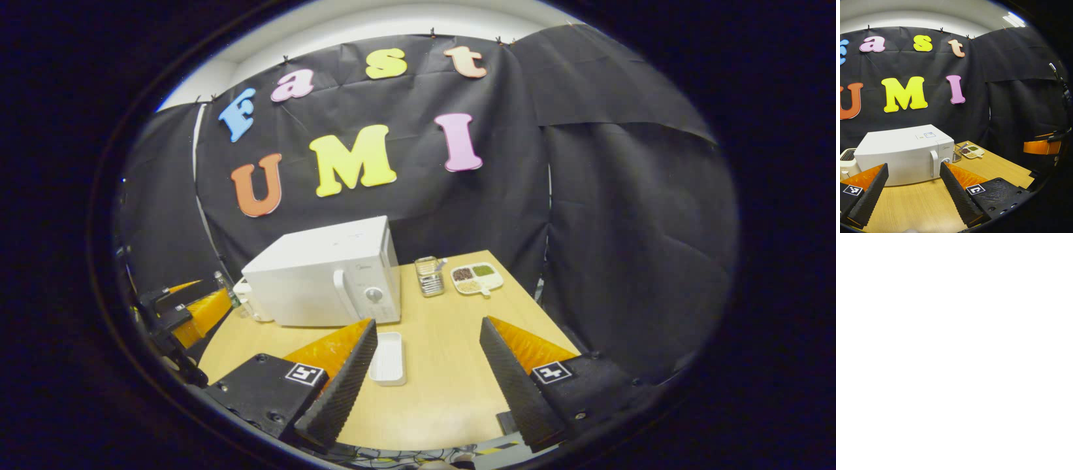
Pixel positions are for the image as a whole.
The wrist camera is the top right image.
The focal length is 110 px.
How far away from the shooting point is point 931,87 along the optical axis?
0.837 meters

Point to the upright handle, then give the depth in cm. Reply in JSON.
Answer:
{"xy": [933, 163], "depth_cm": 36.8}

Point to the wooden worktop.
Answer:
(917,203)

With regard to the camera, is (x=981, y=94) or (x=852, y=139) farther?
(x=981, y=94)

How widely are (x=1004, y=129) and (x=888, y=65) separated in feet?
4.126

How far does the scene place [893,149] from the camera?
0.986 ft

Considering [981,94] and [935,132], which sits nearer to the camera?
[935,132]

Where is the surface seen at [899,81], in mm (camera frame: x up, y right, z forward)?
(303, -400, 684)

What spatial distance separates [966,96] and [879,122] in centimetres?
79.1

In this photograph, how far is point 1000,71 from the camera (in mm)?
973

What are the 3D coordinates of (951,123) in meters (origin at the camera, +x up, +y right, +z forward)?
(-0.074, -0.043, 0.952)

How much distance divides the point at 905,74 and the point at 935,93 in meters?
0.294

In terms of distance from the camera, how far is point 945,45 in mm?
874

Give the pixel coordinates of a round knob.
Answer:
(946, 160)

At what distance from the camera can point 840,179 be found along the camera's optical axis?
0.207 metres

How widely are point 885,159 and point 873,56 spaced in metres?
0.823

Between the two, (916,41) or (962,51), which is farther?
(962,51)

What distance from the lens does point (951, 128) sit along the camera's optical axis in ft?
3.133

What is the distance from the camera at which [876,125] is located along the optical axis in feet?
1.962

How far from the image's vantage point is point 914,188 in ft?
1.148
